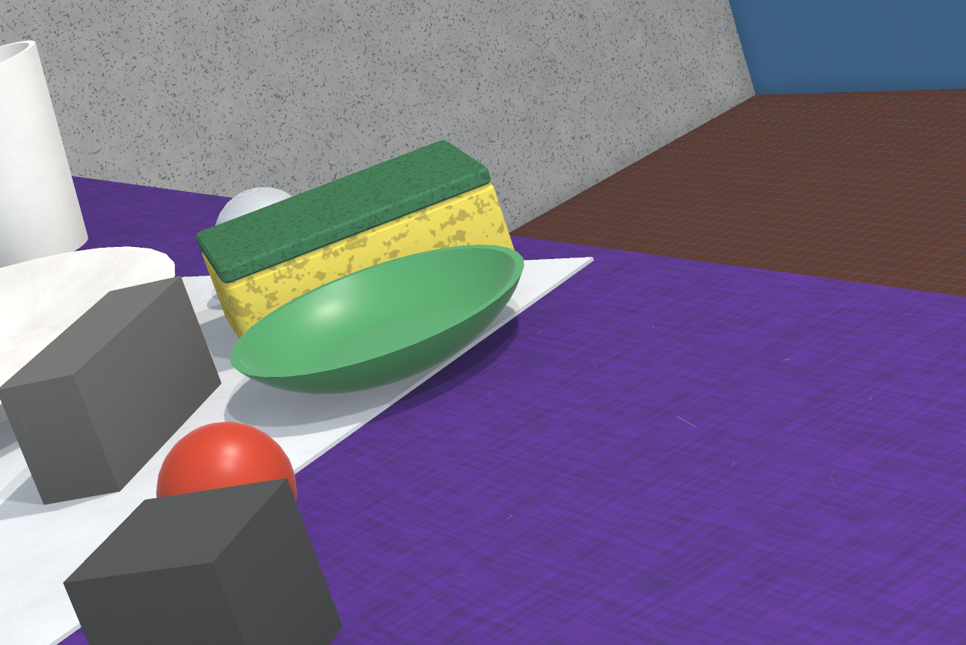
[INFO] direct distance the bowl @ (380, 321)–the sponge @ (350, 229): 4 cm
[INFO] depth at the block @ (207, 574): 53 cm
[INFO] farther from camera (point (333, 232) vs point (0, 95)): point (0, 95)
